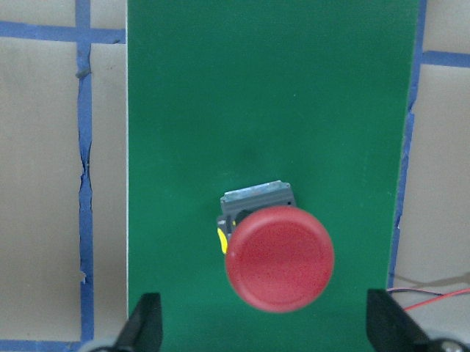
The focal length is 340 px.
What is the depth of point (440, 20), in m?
0.245
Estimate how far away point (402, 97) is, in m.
0.180
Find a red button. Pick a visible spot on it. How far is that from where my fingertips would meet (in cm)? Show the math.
Where the fingertips would meet: pixel (261, 298), depth: about 16.0 cm
Red button: pixel (280, 258), depth: about 14.3 cm
Ahead = object depth - fingertip depth = 14.3 - 16.0 = -1.7 cm
Right of the fingertips: about 0.6 cm
Down from the fingertips: about -2.3 cm
Distance = sqrt(ahead^2 + right^2 + down^2) = sqrt((-1.7)^2 + 0.6^2 + (-2.3)^2) = 2.9 cm
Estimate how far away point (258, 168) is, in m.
0.185
